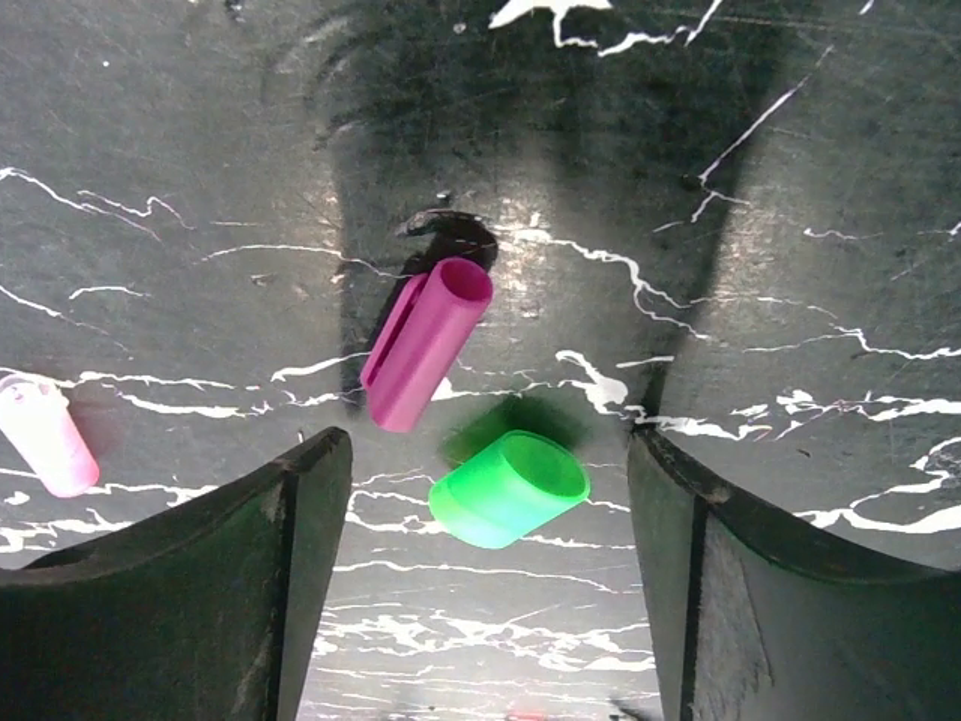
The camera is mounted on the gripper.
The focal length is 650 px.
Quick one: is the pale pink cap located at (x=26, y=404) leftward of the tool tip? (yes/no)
yes
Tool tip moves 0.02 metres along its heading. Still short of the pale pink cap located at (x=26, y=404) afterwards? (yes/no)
no
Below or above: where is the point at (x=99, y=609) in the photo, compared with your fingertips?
The point at (x=99, y=609) appears below the fingertips in the photo.
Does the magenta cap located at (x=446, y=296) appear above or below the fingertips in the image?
The magenta cap located at (x=446, y=296) appears above the fingertips in the image.
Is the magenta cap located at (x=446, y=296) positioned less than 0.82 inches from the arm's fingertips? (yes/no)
no
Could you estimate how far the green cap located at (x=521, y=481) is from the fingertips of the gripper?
14 millimetres, roughly.
